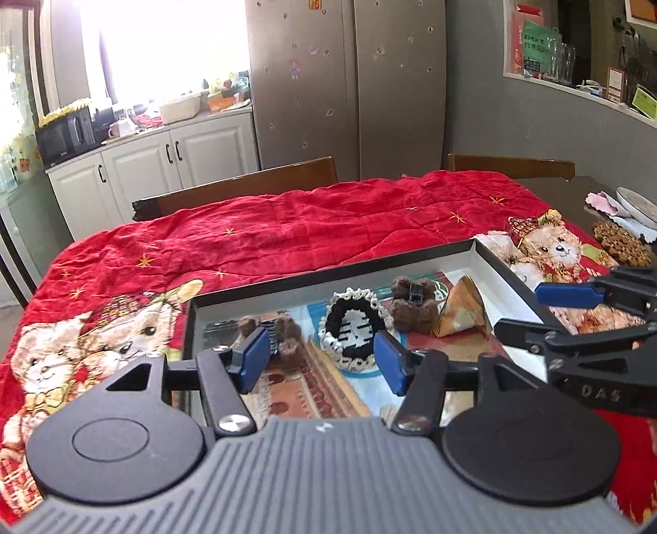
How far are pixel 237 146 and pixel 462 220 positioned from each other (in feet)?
4.591

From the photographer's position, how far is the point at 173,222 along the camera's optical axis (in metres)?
0.461

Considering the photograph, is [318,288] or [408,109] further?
[408,109]

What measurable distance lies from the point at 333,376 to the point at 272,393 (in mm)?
51

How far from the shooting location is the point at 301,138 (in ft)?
4.096

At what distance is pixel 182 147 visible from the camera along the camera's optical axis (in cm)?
143.6

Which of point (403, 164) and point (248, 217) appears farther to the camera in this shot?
point (403, 164)

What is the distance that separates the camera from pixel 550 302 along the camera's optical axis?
0.602 ft

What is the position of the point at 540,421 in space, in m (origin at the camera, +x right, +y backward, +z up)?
(0.050, -0.050, -0.037)

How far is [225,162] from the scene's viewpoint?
154.9 centimetres

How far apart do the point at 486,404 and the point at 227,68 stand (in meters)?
1.954

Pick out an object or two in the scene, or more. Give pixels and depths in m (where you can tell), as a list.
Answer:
- shallow black-rimmed tray [328,275]: 0.300 m
- gold snack wrapper [461,306]: 0.249 m
- brown trivet [621,242]

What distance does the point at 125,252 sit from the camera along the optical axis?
405 millimetres

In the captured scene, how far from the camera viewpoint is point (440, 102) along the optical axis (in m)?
1.272

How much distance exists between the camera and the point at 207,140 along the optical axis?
4.777ft

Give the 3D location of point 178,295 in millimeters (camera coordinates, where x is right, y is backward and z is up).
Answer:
(-174, -331, -41)

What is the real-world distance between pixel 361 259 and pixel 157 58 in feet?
6.739

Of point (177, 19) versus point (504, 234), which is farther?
point (177, 19)
